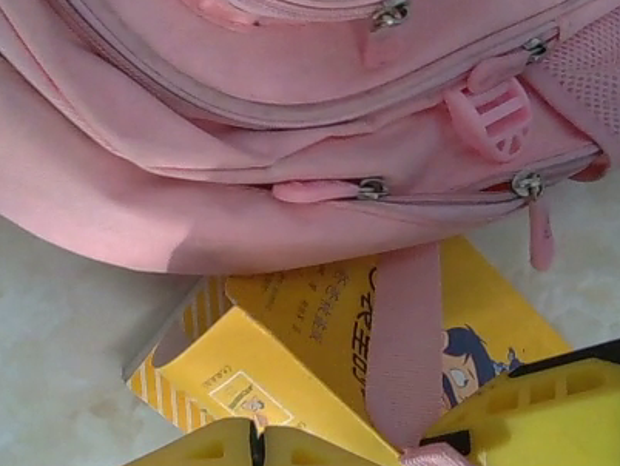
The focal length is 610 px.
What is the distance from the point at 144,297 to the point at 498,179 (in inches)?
5.52

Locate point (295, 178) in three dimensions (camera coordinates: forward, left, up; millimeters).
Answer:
(190, 5, 17)

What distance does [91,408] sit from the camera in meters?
0.224

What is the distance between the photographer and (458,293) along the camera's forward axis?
0.268 meters

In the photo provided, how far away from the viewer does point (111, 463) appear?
0.226 metres

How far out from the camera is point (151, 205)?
0.173 m

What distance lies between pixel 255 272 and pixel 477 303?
120 mm

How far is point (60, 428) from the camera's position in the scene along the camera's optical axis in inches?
8.61

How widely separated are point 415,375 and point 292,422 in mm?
50

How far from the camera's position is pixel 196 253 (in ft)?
0.604

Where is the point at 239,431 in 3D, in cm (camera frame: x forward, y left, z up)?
(8.6, 1.0, -2.8)

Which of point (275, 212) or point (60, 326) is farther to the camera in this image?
point (60, 326)

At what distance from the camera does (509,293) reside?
0.950ft

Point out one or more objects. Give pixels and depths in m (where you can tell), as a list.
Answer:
- yellow book (266, 377): 0.171 m
- backpack (236, 45)

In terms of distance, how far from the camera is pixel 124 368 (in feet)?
0.752

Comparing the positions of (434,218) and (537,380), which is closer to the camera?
(537,380)

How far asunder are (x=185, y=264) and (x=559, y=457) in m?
0.119
